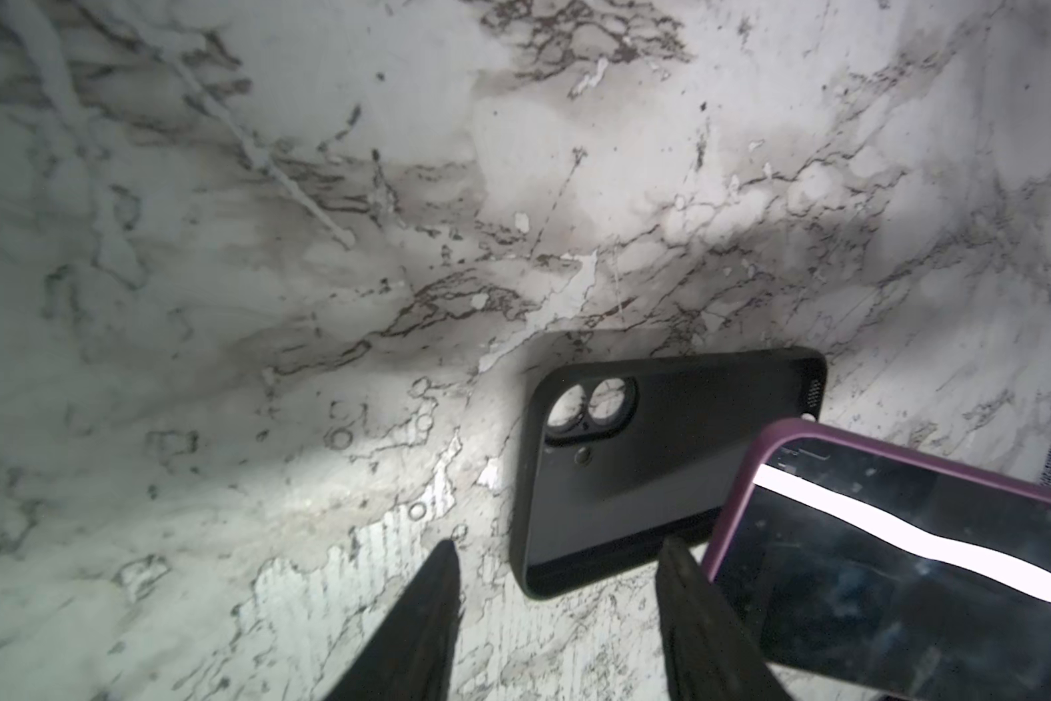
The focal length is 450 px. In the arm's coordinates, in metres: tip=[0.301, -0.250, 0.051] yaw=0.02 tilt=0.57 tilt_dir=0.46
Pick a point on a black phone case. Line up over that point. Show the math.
Black phone case: at (624, 485)
Where the gripper would land: (472, 461)
Error right in the picture ≈ 0.056 m
Error up in the picture ≈ -0.025 m
Picture right, in the arm's axes = (cos(yaw), sin(yaw)) = (cos(0.02), sin(0.02)) = (1.000, 0.020)
Picture up, in the arm's axes = (-sin(yaw), cos(yaw)) = (-0.020, 1.000)
Move = error right × picture right + error up × picture up = 0.056 × (1.000, 0.020) + (-0.025) × (-0.020, 1.000) = (0.057, -0.024) m
New position = tip + move = (0.301, -0.250) + (0.057, -0.024) = (0.358, -0.274) m
Length of the move = √(0.057² + (-0.024)²) = 0.062 m
Lined up already (within 0.02 m)? 0.062 ≥ 0.02, so no
